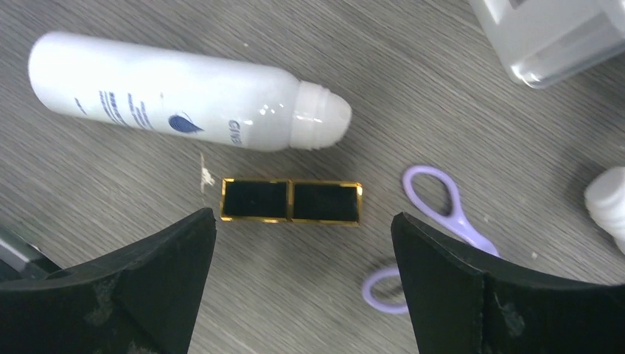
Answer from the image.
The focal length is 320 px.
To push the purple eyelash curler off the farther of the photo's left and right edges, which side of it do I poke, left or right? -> right
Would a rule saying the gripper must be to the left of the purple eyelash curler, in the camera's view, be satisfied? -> yes
